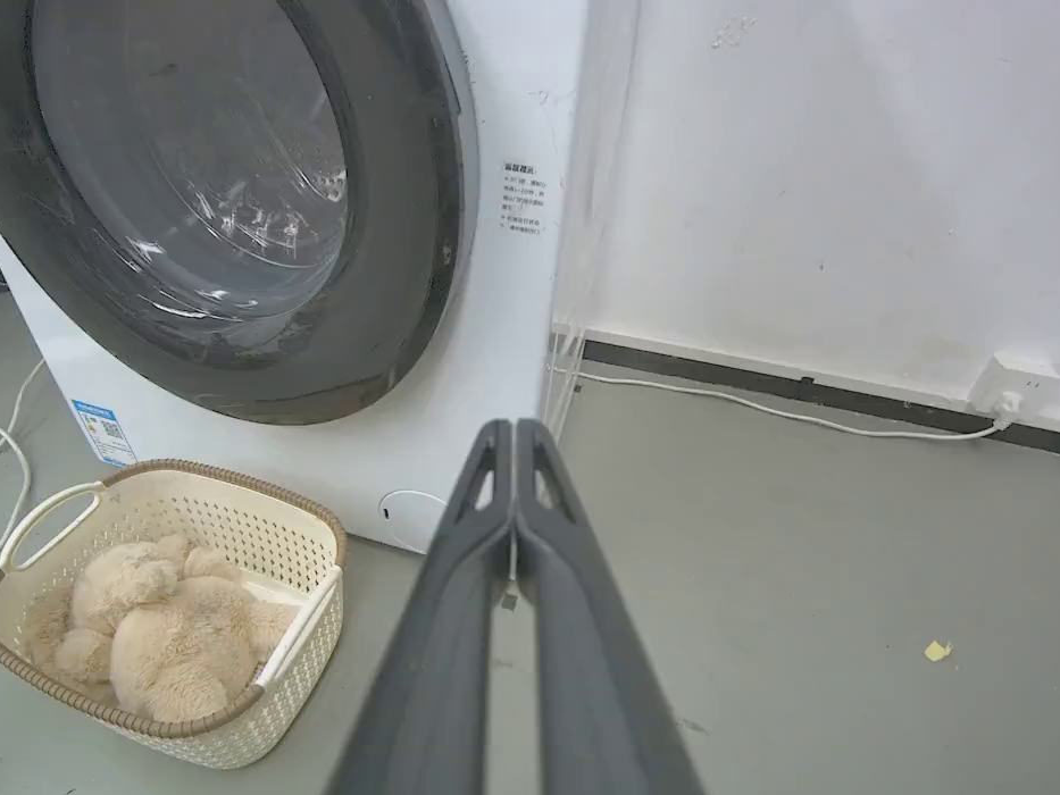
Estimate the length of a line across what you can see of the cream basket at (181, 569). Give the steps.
Real size ≈ 25.5 cm
Edge pixels: (104, 723), (230, 472)
Apparent size = √((230 − 104)² + (723 − 472)²) = 281 px
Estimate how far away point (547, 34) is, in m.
0.323
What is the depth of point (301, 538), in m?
0.591
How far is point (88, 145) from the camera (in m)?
0.492
